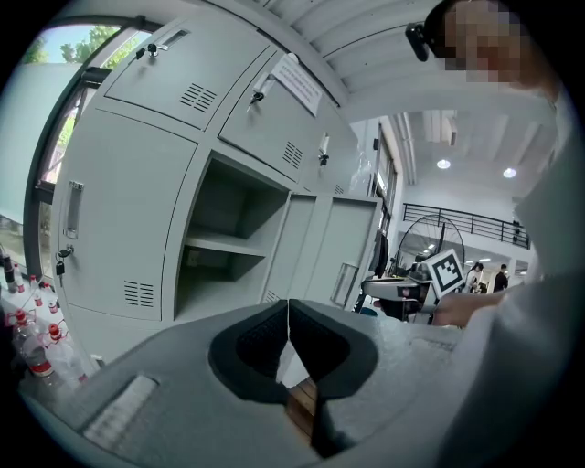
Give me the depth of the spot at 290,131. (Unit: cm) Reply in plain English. That's 36.3 cm.
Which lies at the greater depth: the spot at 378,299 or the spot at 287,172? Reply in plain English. The spot at 287,172 is farther.
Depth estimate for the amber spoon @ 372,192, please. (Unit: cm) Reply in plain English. I can't find the amber spoon in this picture.
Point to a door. 344,242
